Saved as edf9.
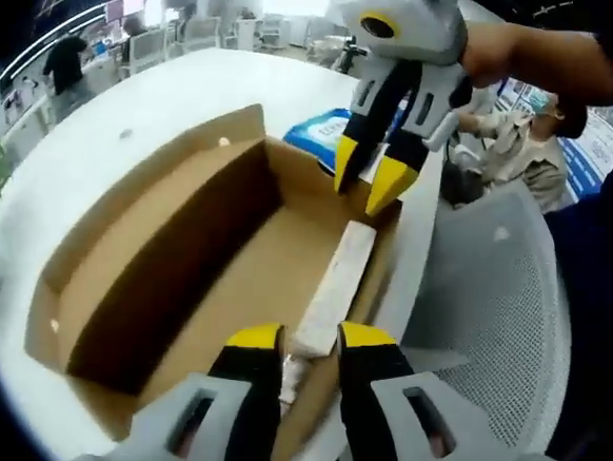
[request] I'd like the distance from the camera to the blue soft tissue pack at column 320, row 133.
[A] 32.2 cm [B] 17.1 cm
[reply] [A]
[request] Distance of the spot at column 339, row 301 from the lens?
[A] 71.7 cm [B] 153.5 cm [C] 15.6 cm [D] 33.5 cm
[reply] [C]
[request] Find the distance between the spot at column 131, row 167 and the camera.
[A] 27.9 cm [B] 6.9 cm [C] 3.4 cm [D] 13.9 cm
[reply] [A]
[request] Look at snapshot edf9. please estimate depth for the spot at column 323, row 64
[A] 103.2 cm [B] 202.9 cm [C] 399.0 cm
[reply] [B]
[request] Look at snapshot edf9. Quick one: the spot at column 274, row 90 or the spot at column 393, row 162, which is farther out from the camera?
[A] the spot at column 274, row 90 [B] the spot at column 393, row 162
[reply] [A]
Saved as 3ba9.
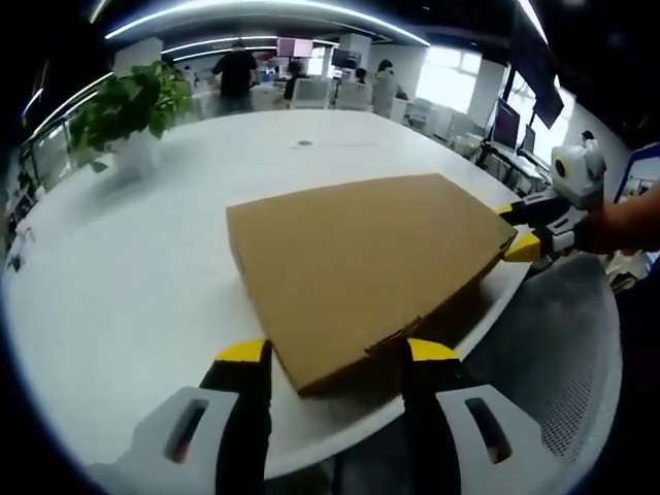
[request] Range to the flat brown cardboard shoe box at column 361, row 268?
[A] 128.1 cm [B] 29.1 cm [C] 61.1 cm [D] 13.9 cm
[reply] [D]
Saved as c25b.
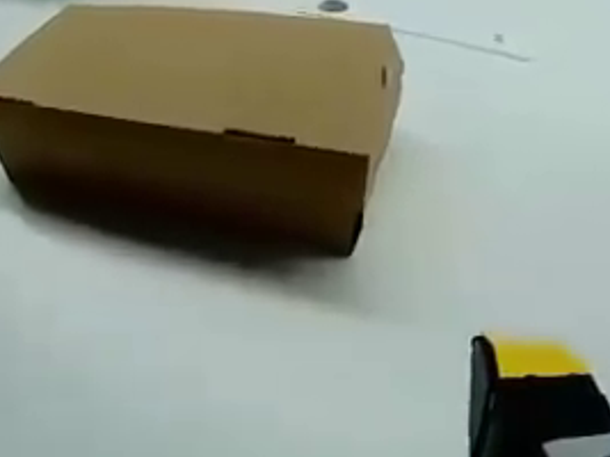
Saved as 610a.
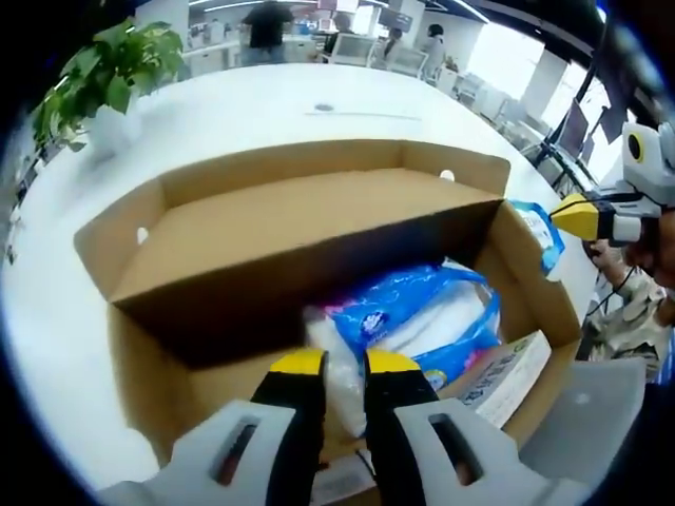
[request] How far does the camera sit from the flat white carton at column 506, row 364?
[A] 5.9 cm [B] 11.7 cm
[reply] [B]
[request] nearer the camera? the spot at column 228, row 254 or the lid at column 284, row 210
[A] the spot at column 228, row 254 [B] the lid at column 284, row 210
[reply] [A]
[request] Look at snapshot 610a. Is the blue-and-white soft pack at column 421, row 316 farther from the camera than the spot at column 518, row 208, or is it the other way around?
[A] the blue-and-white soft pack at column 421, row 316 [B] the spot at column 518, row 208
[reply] [B]
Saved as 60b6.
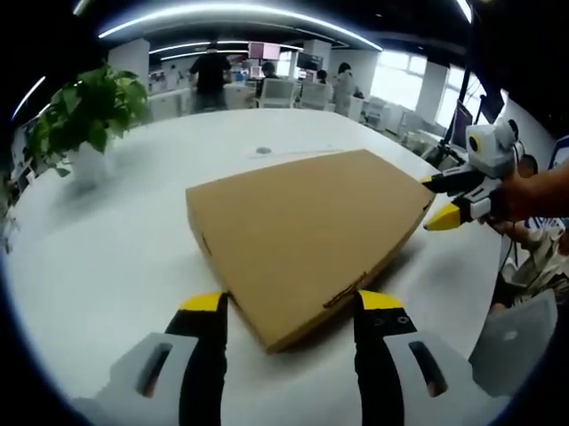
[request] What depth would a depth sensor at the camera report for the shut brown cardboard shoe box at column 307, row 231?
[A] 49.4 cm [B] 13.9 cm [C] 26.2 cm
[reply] [B]
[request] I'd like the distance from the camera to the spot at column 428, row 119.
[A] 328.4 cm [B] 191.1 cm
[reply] [A]
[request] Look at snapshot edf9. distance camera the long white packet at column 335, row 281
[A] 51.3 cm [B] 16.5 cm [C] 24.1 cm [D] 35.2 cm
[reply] [B]
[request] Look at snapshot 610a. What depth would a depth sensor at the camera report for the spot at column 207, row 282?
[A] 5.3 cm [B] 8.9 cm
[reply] [B]
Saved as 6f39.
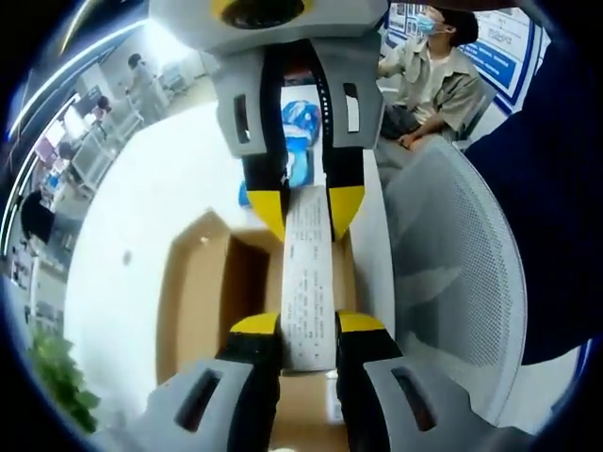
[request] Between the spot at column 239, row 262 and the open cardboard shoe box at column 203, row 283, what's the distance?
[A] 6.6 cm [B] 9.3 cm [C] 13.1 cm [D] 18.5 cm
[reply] [A]
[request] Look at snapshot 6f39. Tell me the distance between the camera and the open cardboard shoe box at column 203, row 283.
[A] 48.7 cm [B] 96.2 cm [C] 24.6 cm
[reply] [C]
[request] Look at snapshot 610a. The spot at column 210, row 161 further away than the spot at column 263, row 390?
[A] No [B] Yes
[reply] [B]
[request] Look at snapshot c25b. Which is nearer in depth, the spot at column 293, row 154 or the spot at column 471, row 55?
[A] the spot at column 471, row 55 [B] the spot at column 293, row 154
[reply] [B]
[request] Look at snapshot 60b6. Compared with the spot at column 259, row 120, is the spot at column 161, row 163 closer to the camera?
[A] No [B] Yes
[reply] [B]
